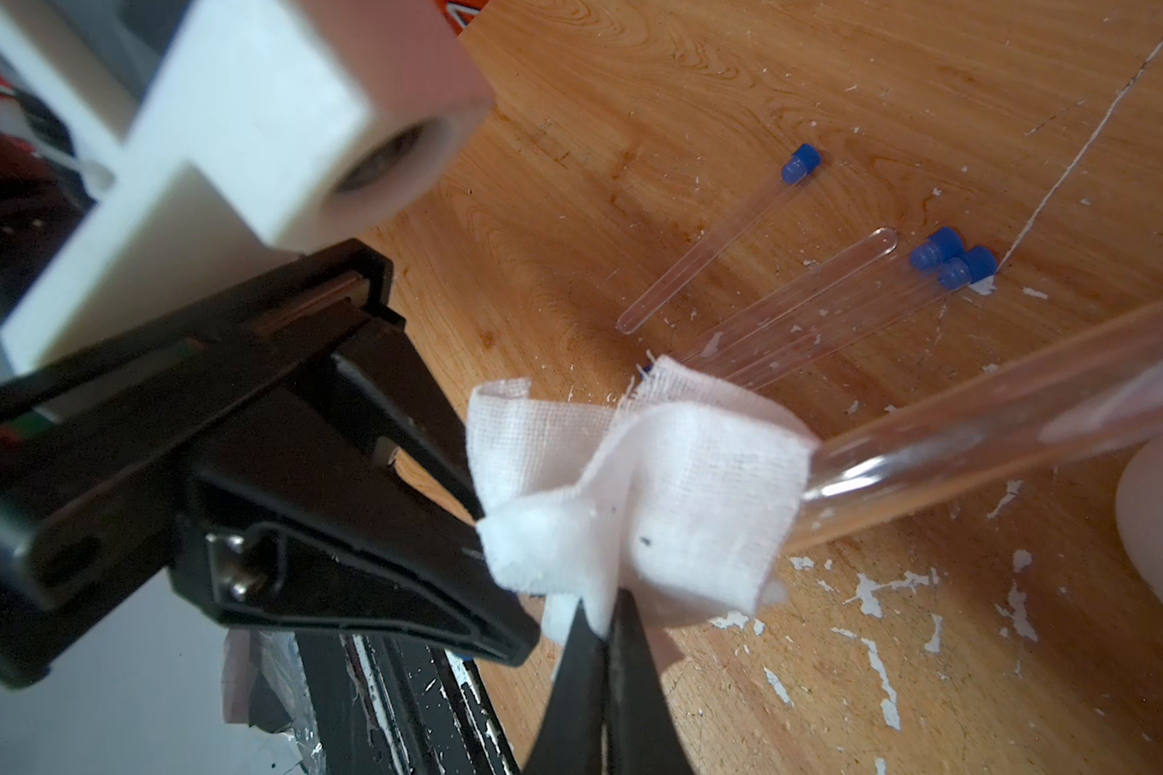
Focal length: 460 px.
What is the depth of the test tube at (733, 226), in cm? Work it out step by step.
True size ≈ 16.6 cm
Edges: (619, 330), (817, 151)
Apparent size = √((817 − 619)² + (330 − 151)²) = 267 px
Depth = focal length × true size / apparent size = 460 × 16.6 / 267 = 28.6 cm
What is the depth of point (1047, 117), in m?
0.250
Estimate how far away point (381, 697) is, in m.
0.292
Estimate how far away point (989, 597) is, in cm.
19.6
